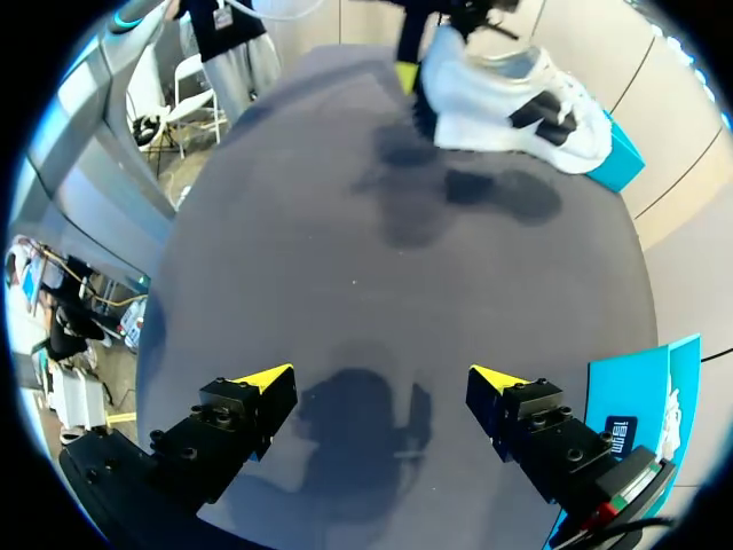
The camera is separated from the point at column 386, row 386 by 221 millimetres.
When the point at column 331, row 143 and the point at column 412, row 227 are compared by camera distance, the farther is the point at column 331, row 143.
In camera coordinates, the point at column 349, row 180 has a depth of 300 millimetres.
Of the point at column 404, row 419 and the point at column 365, row 125, the one sitting further away is the point at column 365, row 125.
